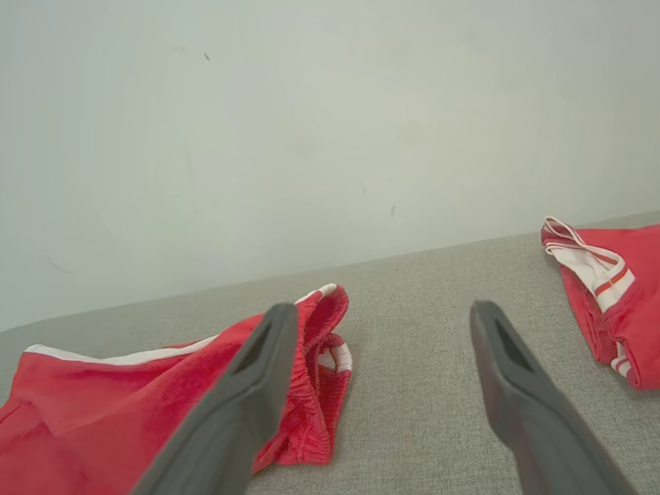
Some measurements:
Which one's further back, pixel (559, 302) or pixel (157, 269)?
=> Pixel (157, 269)
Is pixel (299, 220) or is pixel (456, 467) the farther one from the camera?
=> Pixel (299, 220)
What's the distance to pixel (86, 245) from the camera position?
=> 28.4 inches
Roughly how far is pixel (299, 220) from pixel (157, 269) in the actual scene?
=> 9.7 inches
